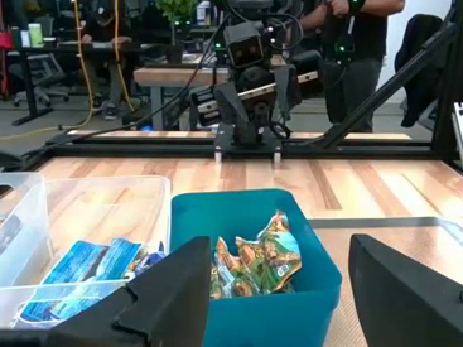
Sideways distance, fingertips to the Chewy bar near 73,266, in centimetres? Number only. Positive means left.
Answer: 17.0
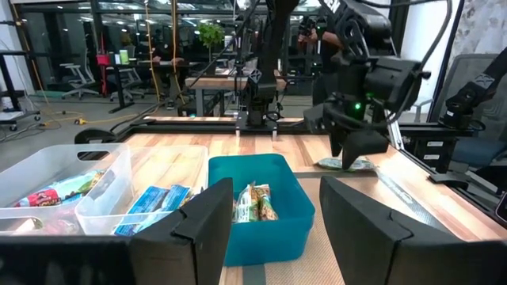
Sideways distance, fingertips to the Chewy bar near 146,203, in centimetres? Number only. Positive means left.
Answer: 17.0
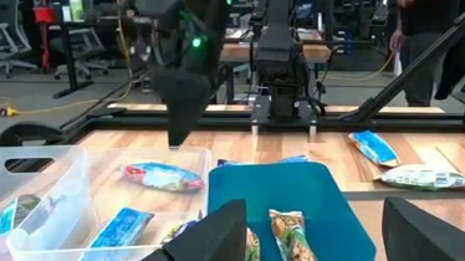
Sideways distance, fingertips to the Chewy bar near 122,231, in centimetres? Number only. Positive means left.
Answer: 16.6
